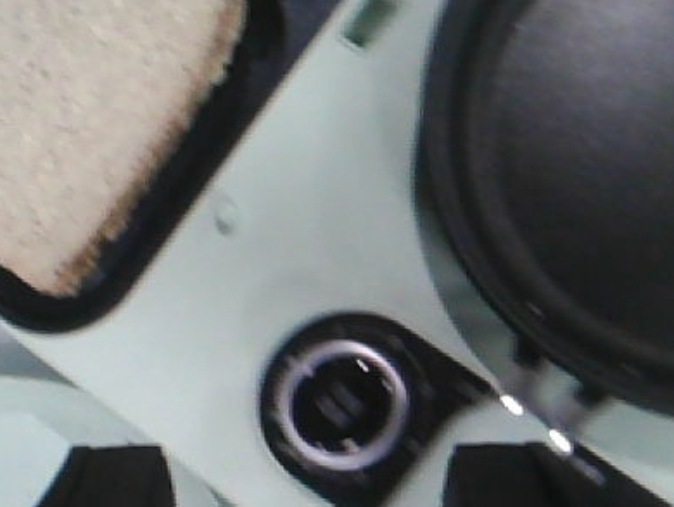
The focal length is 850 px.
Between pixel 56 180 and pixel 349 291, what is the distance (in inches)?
3.45

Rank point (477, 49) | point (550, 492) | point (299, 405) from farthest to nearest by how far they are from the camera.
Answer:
point (477, 49) > point (299, 405) > point (550, 492)

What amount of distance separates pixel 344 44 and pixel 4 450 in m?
0.184

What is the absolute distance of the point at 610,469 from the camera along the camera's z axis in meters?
0.215

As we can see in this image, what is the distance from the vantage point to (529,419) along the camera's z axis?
0.193 m

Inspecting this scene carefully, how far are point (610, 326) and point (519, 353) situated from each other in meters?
0.023

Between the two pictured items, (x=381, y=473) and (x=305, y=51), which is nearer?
(x=381, y=473)

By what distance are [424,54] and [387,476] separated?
4.50 inches

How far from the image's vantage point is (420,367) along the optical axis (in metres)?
0.217

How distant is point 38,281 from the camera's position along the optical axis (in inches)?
9.28

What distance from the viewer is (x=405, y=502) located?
188mm

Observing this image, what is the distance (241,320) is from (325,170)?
48 mm

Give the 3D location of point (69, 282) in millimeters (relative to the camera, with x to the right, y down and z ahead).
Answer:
(-76, 8, 239)

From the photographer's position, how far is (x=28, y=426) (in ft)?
0.969

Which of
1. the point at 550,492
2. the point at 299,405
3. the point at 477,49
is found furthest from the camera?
the point at 477,49

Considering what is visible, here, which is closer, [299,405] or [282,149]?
[299,405]

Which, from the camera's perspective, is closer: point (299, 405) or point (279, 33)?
point (299, 405)

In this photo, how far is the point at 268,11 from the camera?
246mm

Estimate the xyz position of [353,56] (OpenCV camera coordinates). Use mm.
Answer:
(4, -55, 242)

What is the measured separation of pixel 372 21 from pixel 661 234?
3.78 inches

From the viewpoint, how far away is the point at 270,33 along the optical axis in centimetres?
24.6

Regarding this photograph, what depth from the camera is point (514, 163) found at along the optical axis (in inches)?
9.13

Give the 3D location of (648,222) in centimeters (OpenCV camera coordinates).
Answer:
(8.0, -0.8, 22.6)
